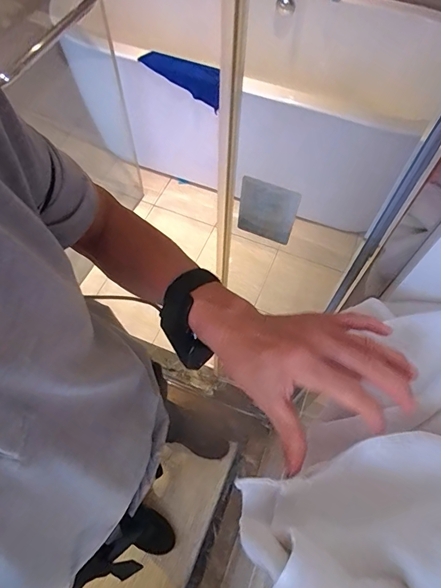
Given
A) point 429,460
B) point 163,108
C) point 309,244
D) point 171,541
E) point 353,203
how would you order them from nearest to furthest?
point 429,460
point 171,541
point 163,108
point 353,203
point 309,244

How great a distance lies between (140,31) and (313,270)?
105.1 centimetres

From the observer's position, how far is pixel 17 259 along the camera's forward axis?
240mm

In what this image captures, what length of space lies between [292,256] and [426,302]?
3.824ft

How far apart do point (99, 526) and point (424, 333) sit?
36.3 cm

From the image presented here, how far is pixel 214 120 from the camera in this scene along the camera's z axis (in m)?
1.252

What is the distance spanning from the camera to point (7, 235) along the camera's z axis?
0.233 m

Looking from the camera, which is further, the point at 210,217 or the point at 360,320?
the point at 210,217

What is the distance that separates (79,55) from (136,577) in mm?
1544

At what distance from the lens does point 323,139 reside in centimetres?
133.4

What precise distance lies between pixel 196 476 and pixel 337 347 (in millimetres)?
1072

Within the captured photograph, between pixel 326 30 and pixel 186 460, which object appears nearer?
pixel 186 460

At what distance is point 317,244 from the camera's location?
161.3cm

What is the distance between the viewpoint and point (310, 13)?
137.2 centimetres

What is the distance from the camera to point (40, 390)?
252 mm

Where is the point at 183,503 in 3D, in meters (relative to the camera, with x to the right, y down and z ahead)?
(-0.112, 0.637, 1.213)

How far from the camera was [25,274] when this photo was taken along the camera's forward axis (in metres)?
0.246

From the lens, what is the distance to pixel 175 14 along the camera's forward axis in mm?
1367

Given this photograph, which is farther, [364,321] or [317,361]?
[364,321]

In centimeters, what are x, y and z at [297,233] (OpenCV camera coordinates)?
(31.7, -24.7, 163.3)

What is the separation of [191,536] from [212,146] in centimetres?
121.5

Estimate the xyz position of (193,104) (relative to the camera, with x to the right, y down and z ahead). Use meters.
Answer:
(-0.085, -0.586, 1.237)

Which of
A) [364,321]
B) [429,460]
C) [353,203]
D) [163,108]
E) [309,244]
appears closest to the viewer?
[429,460]
